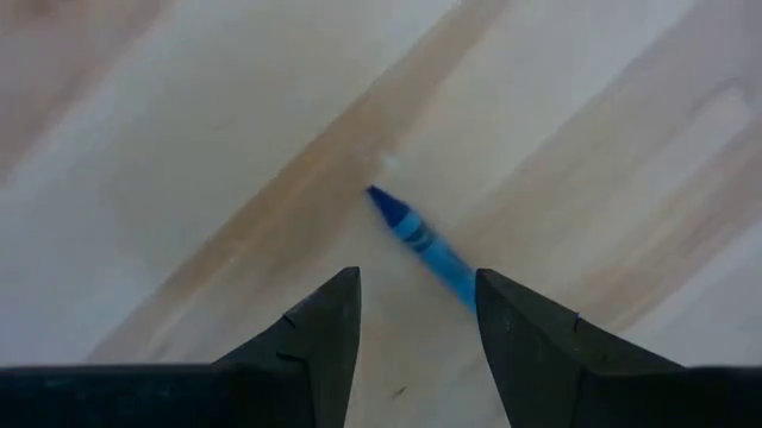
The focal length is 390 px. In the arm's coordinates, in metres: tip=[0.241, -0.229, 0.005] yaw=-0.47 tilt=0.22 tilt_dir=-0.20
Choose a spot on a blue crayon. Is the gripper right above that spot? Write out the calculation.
Blue crayon: pixel (408, 226)
Spot straight below the gripper: (408, 267)
Error right in the picture ≈ -0.002 m
Error up in the picture ≈ 0.016 m
Picture right, in the arm's axes = (cos(yaw), sin(yaw)) = (cos(-0.47), sin(-0.47)) = (0.892, -0.453)
Picture up, in the arm's axes = (-sin(yaw), cos(yaw)) = (0.453, 0.892)
Move = error right × picture right + error up × picture up = -0.002 × (0.892, -0.453) + 0.016 × (0.453, 0.892) = (0.005, 0.015) m
Target = tip + move = (0.241, -0.229) + (0.005, 0.015) = (0.246, -0.214) m
Distance to move = √(0.005² + 0.015²) = 0.016 m
Lined up (within 0.02 m)? 0.016 < 0.02, so yes
